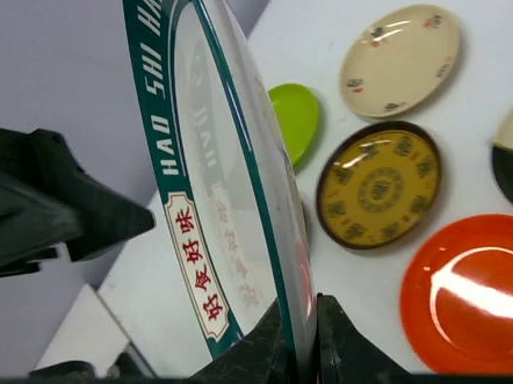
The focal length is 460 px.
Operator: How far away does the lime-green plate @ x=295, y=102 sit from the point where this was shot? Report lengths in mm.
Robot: 619mm
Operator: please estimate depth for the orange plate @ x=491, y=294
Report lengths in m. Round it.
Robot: 0.39m
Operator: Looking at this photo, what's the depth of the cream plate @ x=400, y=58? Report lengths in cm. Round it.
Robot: 54cm
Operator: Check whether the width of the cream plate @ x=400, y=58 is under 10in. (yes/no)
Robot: yes
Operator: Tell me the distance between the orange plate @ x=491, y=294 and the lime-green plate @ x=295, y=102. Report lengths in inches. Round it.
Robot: 14in
